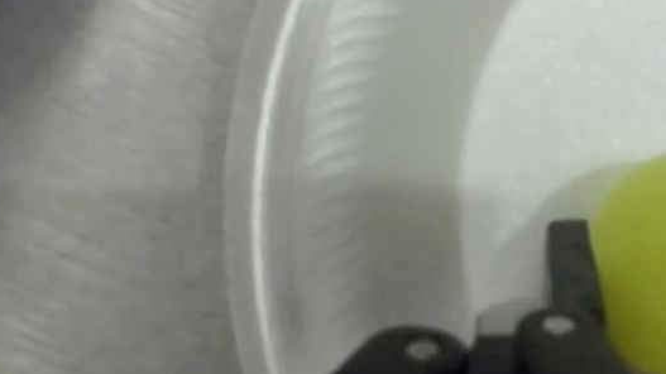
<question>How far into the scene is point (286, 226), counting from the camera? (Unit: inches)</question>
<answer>I'd say 6.4 inches.</answer>
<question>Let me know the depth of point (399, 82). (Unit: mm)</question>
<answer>165 millimeters, roughly.</answer>
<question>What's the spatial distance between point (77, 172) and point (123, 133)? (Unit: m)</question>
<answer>It's about 0.012 meters.</answer>
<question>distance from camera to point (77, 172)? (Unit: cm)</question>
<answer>Roughly 19.3 centimeters from the viewpoint.</answer>
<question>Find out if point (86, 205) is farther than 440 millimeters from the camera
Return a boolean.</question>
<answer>false</answer>
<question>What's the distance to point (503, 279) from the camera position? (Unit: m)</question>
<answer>The depth is 0.178 meters.</answer>
